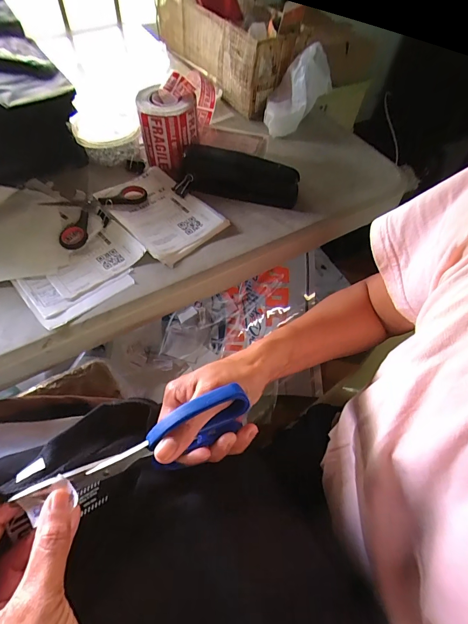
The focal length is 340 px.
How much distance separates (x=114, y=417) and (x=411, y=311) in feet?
0.906

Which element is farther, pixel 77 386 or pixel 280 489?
pixel 280 489

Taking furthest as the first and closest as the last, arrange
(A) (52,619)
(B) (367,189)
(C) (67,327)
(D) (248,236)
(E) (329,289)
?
(E) (329,289) → (B) (367,189) → (D) (248,236) → (C) (67,327) → (A) (52,619)

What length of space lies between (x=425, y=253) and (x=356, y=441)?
0.602 ft

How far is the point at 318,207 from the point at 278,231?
2.82 inches

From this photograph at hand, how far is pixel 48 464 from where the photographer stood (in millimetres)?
232

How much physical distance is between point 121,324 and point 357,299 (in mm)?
259

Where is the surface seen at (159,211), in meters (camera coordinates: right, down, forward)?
(-0.096, -0.129, 0.440)

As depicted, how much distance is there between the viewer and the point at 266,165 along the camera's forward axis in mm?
445

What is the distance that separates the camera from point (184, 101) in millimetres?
446

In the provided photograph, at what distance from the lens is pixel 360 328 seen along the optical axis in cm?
37.7

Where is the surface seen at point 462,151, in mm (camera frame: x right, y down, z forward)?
(966, -678, 1450)

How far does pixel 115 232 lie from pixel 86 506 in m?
0.292

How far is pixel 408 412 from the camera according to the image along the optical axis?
0.246 m

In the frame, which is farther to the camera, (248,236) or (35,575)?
(248,236)

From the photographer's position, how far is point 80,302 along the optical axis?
357 millimetres

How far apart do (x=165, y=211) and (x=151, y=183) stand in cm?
6.3

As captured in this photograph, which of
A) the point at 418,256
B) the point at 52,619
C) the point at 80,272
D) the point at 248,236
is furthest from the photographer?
the point at 248,236

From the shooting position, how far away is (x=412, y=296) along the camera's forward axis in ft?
1.008

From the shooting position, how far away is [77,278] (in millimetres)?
375

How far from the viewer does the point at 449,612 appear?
0.222 m

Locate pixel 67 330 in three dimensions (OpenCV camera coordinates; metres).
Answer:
(-0.164, 0.018, 0.338)

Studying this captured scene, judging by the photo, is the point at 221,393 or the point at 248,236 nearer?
the point at 221,393
